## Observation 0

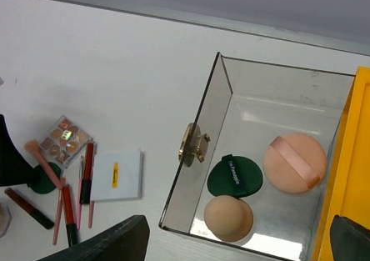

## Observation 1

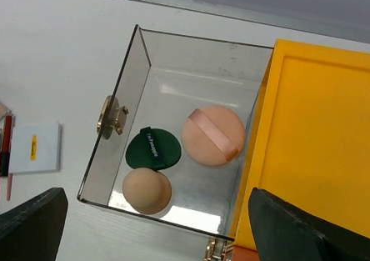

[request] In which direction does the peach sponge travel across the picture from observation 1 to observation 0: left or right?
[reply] right
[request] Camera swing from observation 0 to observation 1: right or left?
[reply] right
